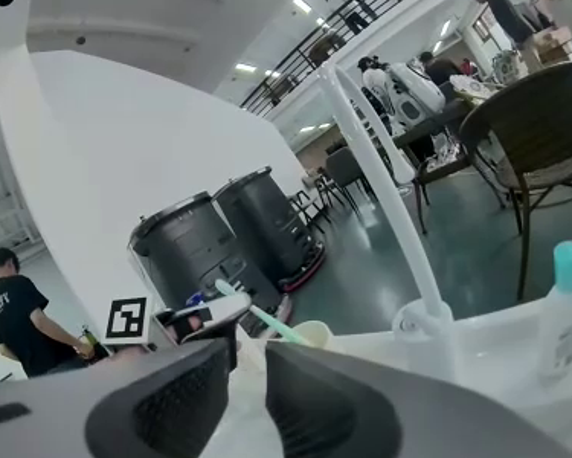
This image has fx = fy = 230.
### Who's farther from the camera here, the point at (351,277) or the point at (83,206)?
The point at (351,277)

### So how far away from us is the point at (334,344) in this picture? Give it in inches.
11.1 inches

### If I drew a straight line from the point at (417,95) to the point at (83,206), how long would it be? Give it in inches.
70.2 inches

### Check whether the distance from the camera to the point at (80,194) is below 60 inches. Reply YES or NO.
YES

